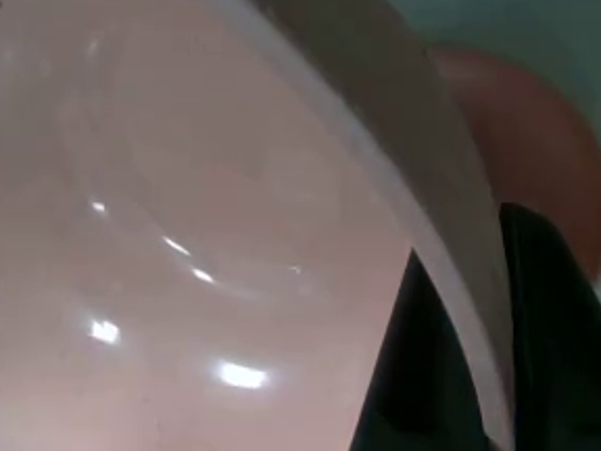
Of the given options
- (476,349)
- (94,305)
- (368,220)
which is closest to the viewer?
(476,349)

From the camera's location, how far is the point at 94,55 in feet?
0.50

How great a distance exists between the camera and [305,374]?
15.8 cm

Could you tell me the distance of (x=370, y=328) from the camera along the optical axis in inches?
5.76

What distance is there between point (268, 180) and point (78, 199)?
5.1 centimetres

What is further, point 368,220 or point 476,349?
point 368,220

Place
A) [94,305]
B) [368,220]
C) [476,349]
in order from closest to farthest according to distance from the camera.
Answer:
[476,349] < [368,220] < [94,305]

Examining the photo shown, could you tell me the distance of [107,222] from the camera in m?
0.17

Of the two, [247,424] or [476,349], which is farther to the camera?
[247,424]

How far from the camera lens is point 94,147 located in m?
0.17

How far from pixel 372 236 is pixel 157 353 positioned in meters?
0.07

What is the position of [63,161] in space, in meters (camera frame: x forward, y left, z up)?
(0.169, 0.052, 0.014)

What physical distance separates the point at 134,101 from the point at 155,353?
2.41 inches

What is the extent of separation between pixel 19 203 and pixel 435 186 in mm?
127

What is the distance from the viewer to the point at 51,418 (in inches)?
6.77

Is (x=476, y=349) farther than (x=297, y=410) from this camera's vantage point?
No

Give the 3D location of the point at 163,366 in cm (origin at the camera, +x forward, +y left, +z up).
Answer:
(17.5, 3.2, -3.4)

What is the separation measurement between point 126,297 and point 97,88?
51 mm

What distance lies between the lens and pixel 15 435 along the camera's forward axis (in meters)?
0.17

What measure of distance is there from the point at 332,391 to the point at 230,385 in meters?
0.03

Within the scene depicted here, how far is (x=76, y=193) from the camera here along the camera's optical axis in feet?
0.57

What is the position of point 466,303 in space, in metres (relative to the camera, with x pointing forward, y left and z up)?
(0.071, -0.018, -0.008)

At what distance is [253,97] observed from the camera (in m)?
0.14
